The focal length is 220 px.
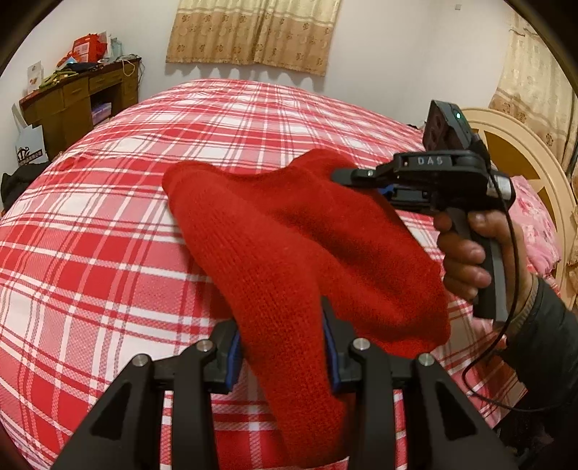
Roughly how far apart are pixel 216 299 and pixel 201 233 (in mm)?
62

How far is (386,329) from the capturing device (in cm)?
13.7

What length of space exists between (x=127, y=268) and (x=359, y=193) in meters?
0.218

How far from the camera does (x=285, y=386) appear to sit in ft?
0.268

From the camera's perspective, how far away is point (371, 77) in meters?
1.515

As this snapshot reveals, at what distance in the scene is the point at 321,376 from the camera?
7.8cm

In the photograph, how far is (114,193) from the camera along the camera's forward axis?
210mm

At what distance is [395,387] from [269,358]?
0.054m

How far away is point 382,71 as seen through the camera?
144.9 cm

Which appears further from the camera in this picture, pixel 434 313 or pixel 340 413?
pixel 434 313

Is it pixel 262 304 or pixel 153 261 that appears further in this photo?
pixel 153 261

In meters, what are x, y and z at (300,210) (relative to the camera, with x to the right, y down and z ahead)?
(0.014, -0.028, 0.172)

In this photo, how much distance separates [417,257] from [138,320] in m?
0.222

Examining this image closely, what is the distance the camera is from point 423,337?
0.143m

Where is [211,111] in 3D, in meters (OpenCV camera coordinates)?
(-0.176, -0.332, 0.453)

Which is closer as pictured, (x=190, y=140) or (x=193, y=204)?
(x=193, y=204)

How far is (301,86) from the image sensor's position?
1628 mm
